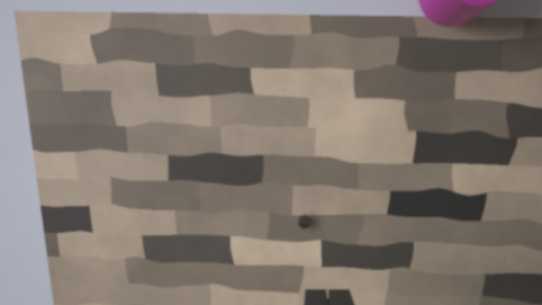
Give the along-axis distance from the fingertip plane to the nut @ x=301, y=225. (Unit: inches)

Roughly 4.3 inches ahead of the tips.

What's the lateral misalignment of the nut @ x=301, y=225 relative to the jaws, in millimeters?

It comes to 12 millimeters to the left.

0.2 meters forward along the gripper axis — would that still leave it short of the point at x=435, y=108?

no

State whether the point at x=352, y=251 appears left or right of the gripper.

My answer: right.

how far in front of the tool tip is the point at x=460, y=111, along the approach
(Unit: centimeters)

Roughly 11.0 centimeters.

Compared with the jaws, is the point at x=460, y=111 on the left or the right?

Pretty sure it's right.

